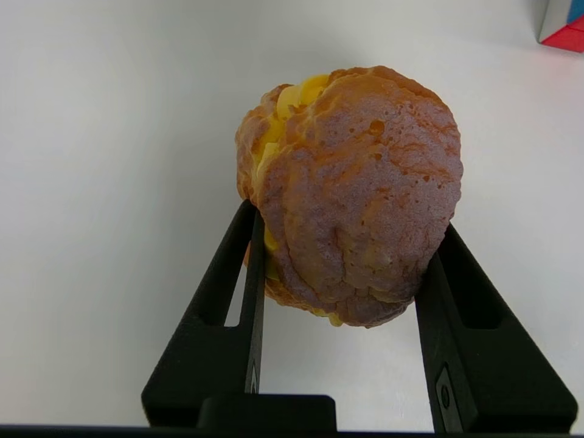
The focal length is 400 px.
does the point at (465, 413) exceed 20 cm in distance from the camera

No.

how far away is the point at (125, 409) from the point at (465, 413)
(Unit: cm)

17.3 cm.

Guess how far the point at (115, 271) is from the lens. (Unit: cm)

18.7 cm.

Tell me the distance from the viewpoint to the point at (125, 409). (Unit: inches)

7.5 in.

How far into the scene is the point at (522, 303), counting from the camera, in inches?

7.1 in.

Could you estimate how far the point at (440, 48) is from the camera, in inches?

7.0 in.

